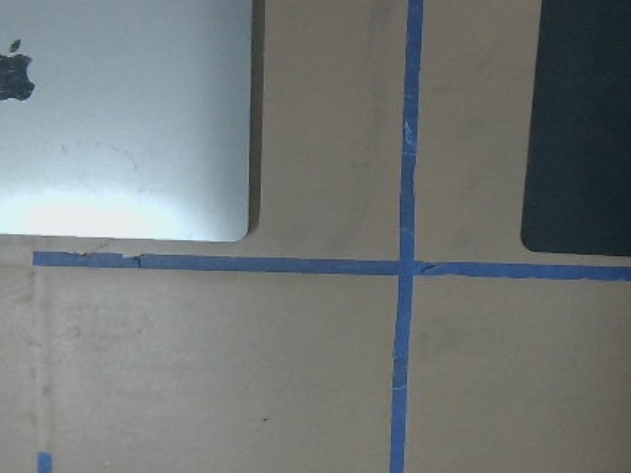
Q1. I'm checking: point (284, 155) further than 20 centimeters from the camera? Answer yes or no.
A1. yes

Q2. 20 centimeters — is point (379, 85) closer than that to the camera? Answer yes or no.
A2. no

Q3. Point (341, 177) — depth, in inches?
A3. ~17.8 inches

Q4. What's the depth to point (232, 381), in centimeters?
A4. ~47.4 centimeters

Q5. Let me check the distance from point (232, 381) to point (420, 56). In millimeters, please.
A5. ~255 millimeters

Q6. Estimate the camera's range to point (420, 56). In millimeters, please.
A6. ~440 millimeters

